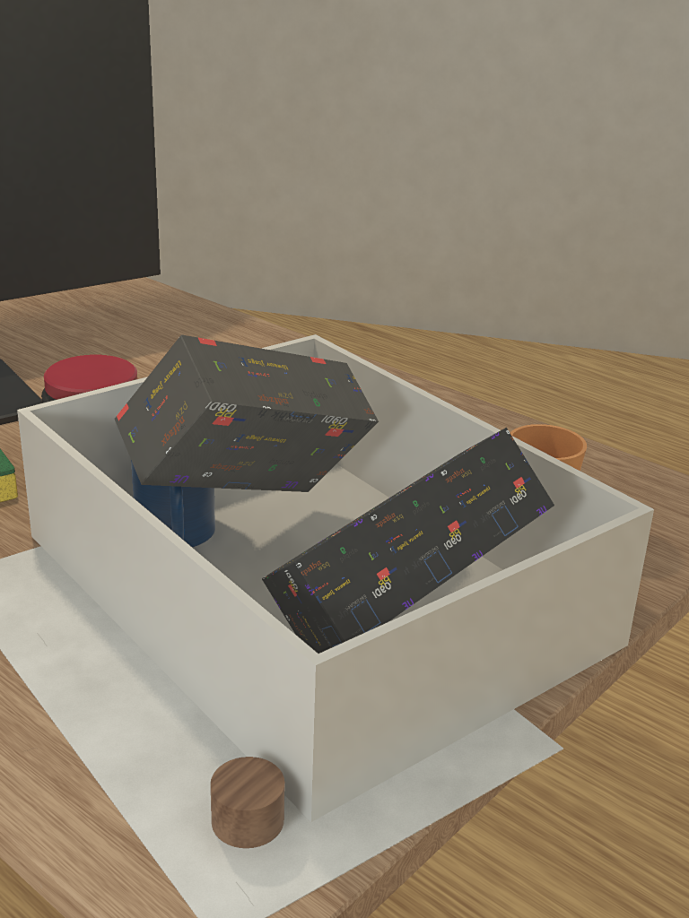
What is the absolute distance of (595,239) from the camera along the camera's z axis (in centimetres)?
320.1

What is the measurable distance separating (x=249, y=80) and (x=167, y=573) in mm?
2732

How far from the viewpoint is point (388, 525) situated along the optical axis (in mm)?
734

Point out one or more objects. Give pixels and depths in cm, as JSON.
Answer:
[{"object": "cylinder", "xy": [247, 801], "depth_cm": 64.7}]

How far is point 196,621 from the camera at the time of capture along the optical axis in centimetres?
72.9

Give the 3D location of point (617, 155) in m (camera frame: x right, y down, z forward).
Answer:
(0.759, -0.844, 3.082)

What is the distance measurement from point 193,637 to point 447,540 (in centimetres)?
18.2

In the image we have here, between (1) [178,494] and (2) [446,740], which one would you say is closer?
(2) [446,740]

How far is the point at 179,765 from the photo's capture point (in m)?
0.714

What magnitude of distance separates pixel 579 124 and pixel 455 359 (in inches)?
28.94

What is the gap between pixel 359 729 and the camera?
668 millimetres

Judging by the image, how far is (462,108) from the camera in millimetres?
3115

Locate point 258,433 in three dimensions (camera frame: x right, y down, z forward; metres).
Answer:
(-0.065, -0.019, 0.837)

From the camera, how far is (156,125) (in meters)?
3.330

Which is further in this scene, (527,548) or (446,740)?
(527,548)

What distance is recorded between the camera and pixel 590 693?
0.814 meters

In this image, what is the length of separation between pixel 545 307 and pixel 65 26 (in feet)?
7.878

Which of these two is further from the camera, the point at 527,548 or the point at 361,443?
the point at 361,443
